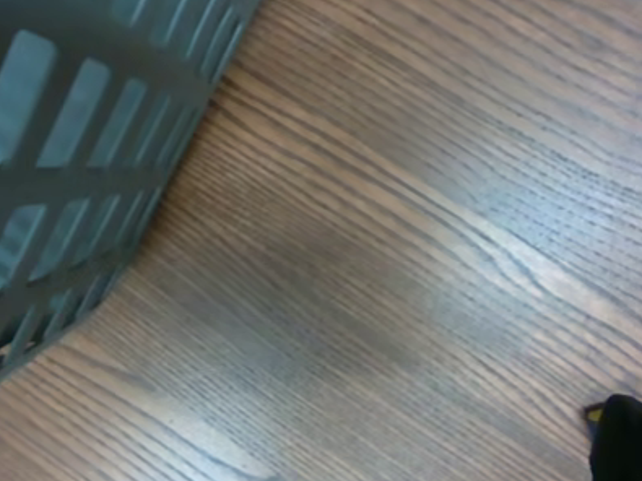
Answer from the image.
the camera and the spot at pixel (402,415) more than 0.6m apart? no
